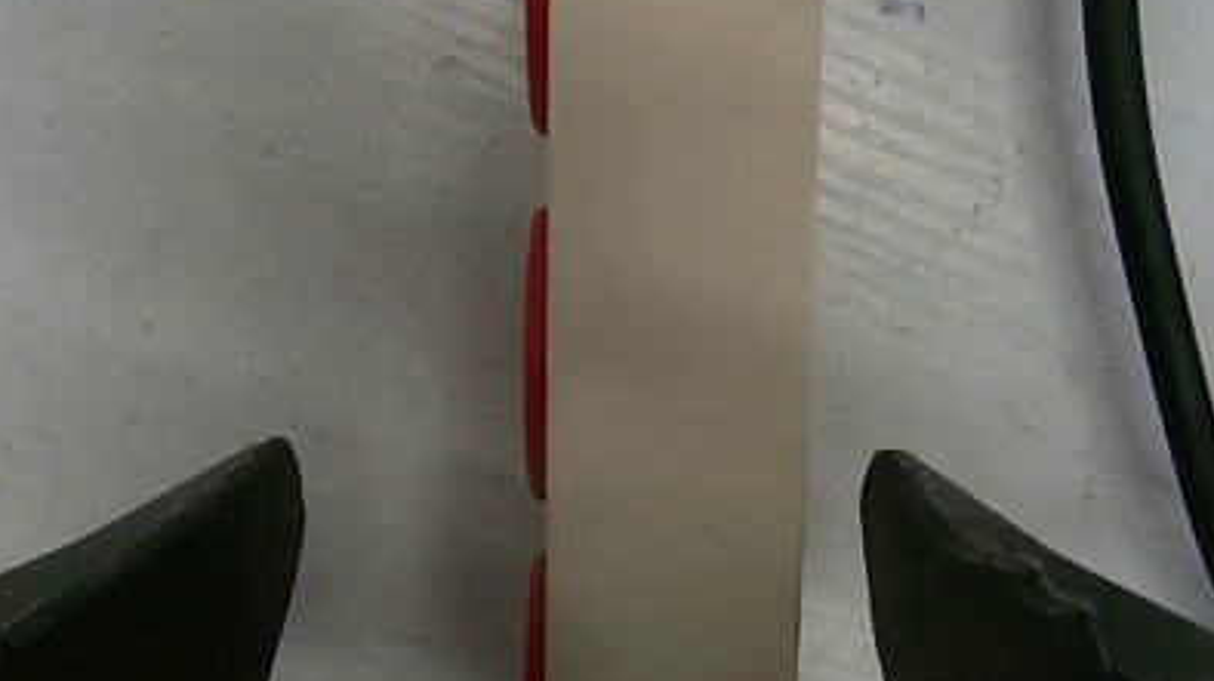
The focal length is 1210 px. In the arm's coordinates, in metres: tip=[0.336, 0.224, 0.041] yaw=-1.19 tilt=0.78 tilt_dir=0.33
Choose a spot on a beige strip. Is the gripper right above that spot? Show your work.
Beige strip: at (691, 50)
Going straight down, the gripper lands at: (578, 479)
Gap right in the picture ≈ 0.012 m
Gap up in the picture ≈ 0.048 m
Picture right, in the arm's axes = (cos(yaw), sin(yaw)) = (cos(-1.19), sin(-1.19)) = (0.372, -0.928)
Picture up, in the arm's axes = (-sin(yaw), cos(yaw)) = (0.928, 0.372)
Move = gap right × picture right + gap up × picture up = 0.012 × (0.372, -0.928) + 0.048 × (0.928, 0.372) = (0.049, 0.007) m
New position = tip + move = (0.336, 0.224) + (0.049, 0.007) = (0.385, 0.231) m
Length of the move = √(0.049² + 0.007²) = 0.049 m
Lined up (within 0.02 m)? 0.049 ≥ 0.02, so no
